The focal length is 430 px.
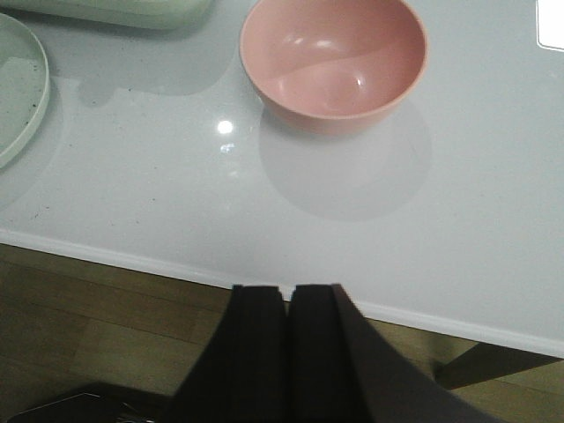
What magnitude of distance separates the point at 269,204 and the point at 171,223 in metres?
0.074

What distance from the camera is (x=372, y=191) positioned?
33.2cm

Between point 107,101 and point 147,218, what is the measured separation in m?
0.114

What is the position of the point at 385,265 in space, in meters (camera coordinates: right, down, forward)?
(0.075, 0.046, 0.308)

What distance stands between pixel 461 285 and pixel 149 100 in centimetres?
28.2

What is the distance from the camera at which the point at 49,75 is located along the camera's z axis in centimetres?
37.4

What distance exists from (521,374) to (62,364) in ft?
3.456

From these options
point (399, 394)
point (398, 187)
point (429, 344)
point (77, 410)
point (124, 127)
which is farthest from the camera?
point (429, 344)

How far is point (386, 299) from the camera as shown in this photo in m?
0.299

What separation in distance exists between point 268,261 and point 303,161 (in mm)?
86

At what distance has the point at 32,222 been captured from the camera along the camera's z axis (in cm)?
32.3

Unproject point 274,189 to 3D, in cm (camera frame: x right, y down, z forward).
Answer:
(-0.4, -0.9, 33.4)

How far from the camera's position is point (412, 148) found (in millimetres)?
346

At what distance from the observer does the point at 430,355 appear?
3.318 ft

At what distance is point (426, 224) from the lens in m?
0.320

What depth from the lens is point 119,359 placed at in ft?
3.348

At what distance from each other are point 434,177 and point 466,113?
68 millimetres

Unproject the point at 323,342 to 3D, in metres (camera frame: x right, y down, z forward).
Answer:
(0.009, 0.029, 0.088)

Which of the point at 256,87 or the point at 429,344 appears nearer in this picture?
the point at 256,87

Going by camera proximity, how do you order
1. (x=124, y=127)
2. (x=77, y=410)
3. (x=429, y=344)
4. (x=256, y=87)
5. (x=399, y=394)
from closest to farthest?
(x=399, y=394), (x=256, y=87), (x=124, y=127), (x=77, y=410), (x=429, y=344)

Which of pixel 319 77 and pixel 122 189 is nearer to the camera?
pixel 122 189

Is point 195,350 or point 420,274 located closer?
point 420,274

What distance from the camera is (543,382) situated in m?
0.984
